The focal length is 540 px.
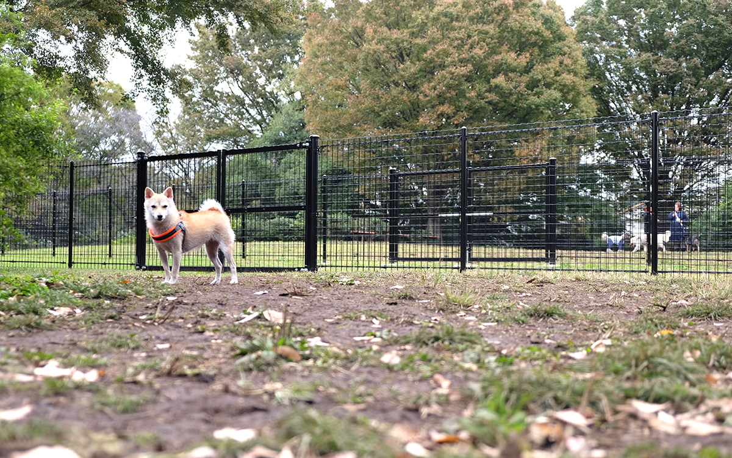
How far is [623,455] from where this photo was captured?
1709 millimetres

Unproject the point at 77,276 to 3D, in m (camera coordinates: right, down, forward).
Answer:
(-4.16, 0.68, 7.82)

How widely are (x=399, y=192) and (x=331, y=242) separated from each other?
1792 mm

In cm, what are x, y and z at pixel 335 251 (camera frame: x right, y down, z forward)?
(-59, 42, 1030)

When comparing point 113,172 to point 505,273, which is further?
point 113,172

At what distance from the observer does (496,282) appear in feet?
22.1

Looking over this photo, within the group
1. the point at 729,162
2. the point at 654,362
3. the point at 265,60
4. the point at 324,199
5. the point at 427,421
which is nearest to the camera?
the point at 427,421

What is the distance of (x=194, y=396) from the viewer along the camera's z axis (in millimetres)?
2309

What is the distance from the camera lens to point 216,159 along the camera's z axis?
9.78m

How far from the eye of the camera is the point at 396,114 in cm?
2448

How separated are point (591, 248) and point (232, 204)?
244 inches

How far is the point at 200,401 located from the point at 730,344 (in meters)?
2.89

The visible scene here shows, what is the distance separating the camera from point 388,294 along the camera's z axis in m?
5.28

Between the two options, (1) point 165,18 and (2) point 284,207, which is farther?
(1) point 165,18

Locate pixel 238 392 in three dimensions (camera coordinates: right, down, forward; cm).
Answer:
(-55, 71, 234)

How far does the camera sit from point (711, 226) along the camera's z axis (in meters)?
12.0

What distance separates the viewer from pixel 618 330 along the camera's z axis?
3.80 metres

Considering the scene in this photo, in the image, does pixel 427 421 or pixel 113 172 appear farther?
pixel 113 172

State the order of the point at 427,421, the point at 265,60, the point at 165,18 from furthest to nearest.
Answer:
1. the point at 265,60
2. the point at 165,18
3. the point at 427,421

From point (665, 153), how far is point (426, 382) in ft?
44.4

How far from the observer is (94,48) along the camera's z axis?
13438mm

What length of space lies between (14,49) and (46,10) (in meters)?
1.18

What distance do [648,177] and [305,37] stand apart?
2190cm
